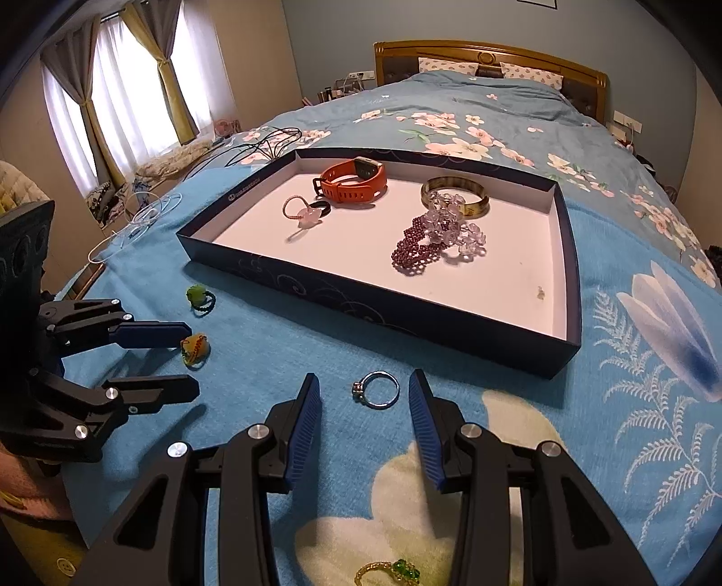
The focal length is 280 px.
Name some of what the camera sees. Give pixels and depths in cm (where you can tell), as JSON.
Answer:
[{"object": "dark blue tray", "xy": [451, 325], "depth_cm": 12.0}, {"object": "silver ring", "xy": [377, 389]}]

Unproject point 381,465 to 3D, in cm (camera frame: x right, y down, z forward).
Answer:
(0.8, 6.5, 10.4)

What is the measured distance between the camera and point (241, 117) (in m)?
1.809

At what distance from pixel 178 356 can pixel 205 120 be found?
9.283 ft

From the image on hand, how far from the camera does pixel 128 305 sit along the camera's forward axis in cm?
19.6

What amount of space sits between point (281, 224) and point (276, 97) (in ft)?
8.974

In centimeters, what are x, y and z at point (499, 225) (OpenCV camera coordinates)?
(10.9, -6.9, 19.5)

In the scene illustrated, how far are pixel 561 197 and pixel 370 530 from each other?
256mm

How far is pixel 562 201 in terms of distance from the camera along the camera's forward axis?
16.4cm

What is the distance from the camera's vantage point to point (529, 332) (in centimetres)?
9.9

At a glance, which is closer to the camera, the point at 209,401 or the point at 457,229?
the point at 209,401

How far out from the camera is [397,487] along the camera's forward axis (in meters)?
0.097

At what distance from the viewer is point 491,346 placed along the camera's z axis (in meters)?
0.118

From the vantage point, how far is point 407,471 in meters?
0.101

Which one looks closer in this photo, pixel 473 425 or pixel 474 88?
pixel 473 425

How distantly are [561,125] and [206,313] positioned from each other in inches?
55.22

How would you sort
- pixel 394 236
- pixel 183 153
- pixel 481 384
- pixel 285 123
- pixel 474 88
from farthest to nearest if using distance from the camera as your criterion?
pixel 183 153 > pixel 474 88 > pixel 285 123 > pixel 394 236 > pixel 481 384

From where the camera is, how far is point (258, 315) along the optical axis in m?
0.167
